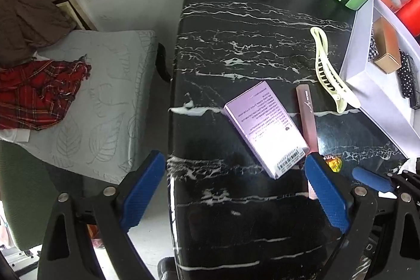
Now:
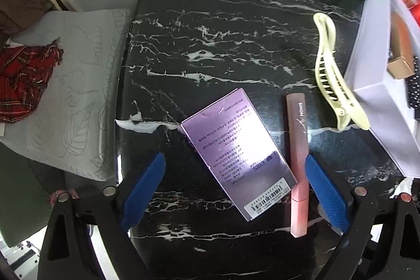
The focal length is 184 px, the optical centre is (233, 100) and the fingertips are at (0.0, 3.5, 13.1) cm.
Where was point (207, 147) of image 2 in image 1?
[244, 120]
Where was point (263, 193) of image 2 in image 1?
[285, 155]
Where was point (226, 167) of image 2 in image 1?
[258, 135]
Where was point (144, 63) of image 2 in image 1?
[193, 67]
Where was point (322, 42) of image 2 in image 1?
[318, 47]
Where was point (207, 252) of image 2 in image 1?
[241, 215]
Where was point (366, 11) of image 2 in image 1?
[356, 20]
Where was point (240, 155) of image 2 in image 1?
[267, 126]
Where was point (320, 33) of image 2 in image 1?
[316, 41]
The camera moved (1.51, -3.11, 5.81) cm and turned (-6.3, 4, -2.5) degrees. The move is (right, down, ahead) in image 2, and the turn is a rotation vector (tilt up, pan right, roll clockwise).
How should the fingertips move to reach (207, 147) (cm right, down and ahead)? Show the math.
Same point in image 1: (244, 120)
Lens distortion: small
With the camera's turn undone = (244, 120) rotated by (6.3, -4, 2.5) degrees = (231, 100)
Disparity in y = 100 − 147 = -47 px
Pixels from centre = 100 − 100 = 0 px
Depth = (focal length × move down − pixels from centre × move ahead) / disparity = (184 × (-3.11) − 0 × 5.81) / (-47) = (-572.24 − 0) / (-47) = -572.24 / (-47) = 12.2 cm
Right of the camera = (x − centre x) × depth / focal length = (207 − 233) × 12.2 / 184 = -1.7 cm
Down from the camera = (y − centre y) × depth / focal length = (147 − 100) × 12.2 / 184 = 3.1 cm
Offset = (right, down, depth) − fingertips = (-1.7, 3.1, 12.2) − (0.0, 3.5, 13.1) = (-1.7, -0.4, -0.9) cm
Between the fingers? yes
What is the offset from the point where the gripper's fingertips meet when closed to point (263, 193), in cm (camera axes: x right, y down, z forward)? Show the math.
Same point in image 1: (285, 155)
Lens distortion: too large to triangulate
Depth ≈ 12.2 cm
Right of the camera ≈ 2.2 cm
Down from the camera ≈ 6.8 cm
Offset = (right, down, depth) − fingertips = (2.2, 6.8, 12.2) − (0.0, 3.5, 13.1) = (2.2, 3.3, -0.9) cm
Between the fingers? no
